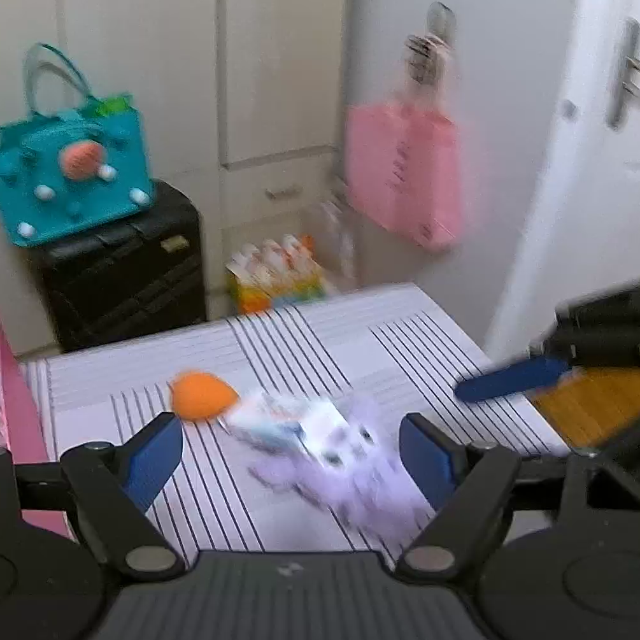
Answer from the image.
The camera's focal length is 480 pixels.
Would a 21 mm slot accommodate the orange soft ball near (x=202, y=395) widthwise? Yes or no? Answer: no
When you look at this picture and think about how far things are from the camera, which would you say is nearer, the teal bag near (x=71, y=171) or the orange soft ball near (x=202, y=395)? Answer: the orange soft ball
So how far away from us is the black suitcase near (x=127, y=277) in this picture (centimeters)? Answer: 88.4 cm
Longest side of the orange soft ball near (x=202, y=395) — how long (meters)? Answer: 0.052 m
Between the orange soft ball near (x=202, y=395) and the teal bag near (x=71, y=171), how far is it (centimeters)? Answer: 56.3 cm
